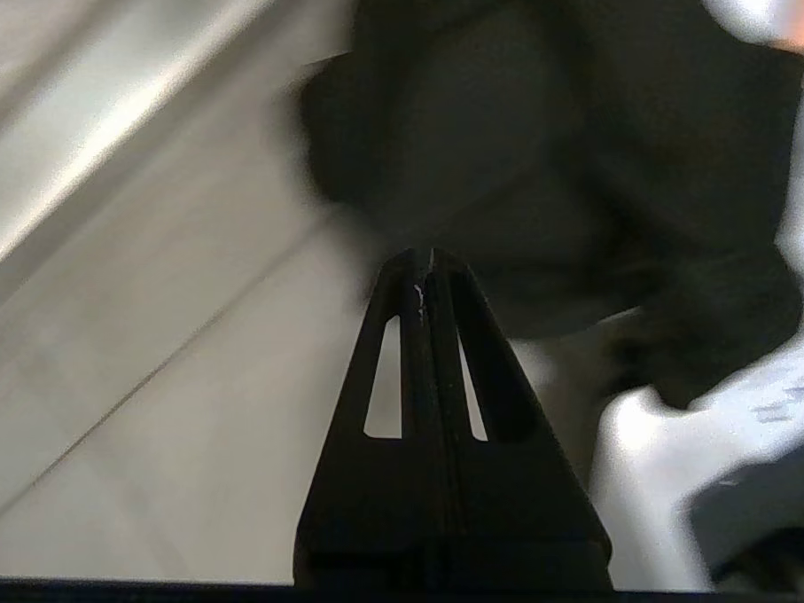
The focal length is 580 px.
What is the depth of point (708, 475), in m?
0.43
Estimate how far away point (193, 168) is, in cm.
78.4
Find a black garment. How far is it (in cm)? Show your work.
Pixel: (550, 125)
Endpoints: (355, 14), (781, 256)
Span in the image = √((781 - 355)² + (256 - 14)²) = 490 px
Real span ≈ 32.1 cm
Distance = focal length × real span / span in the image = 580 × 32.1 / 490 = 38.0 cm
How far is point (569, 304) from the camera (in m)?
0.38
